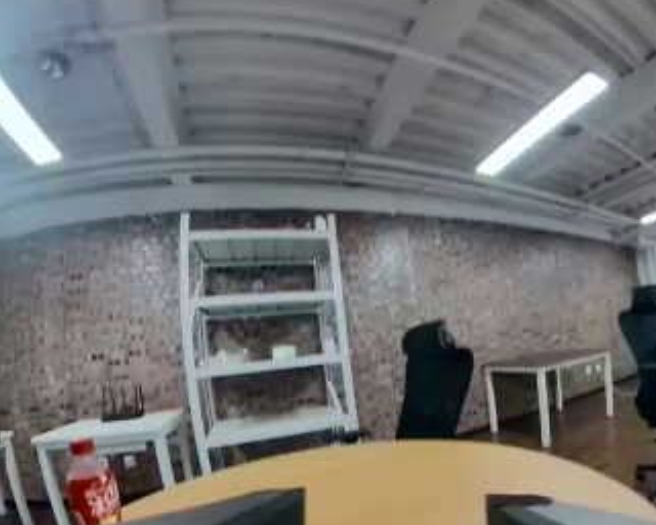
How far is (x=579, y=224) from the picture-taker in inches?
149.37

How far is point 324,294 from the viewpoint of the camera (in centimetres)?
204.9

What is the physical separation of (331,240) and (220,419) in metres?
1.602

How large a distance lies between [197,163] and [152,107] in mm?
592

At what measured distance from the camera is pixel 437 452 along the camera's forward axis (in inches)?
26.49

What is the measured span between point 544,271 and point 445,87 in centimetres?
261.2

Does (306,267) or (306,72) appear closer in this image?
(306,72)

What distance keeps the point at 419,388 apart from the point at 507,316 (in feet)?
8.008

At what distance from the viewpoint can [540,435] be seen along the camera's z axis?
2.090m

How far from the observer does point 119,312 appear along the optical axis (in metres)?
2.366

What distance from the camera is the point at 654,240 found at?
358.5 centimetres

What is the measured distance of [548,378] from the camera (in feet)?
9.830

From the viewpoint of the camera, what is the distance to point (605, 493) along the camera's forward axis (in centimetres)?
28.0

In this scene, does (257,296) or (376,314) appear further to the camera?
(376,314)

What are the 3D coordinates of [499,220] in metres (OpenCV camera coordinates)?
(1.976, -0.579, 3.374)

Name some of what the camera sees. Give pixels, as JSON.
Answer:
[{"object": "bottle", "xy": [95, 485]}]

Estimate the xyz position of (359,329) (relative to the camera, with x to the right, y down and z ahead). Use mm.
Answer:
(269, 575, 2662)

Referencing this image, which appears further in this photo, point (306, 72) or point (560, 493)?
point (306, 72)
